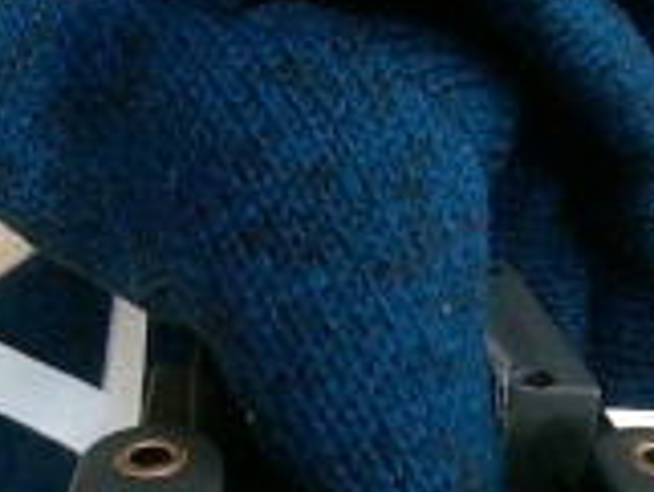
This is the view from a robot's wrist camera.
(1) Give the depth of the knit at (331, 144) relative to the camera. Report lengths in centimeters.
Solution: 7.9 cm
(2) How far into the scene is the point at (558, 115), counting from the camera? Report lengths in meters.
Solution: 0.097 m
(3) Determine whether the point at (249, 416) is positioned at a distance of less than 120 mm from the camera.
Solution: yes
